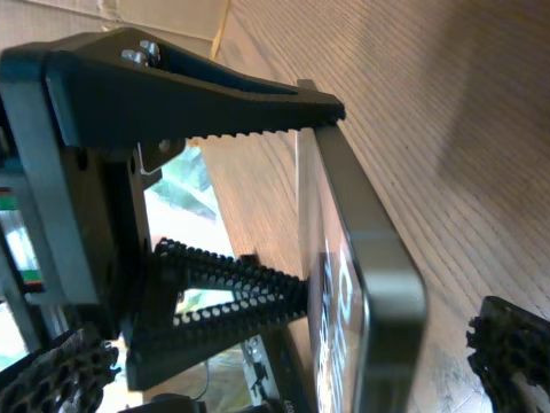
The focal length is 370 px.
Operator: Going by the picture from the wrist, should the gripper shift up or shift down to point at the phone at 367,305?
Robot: Up
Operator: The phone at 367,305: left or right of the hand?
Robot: Right
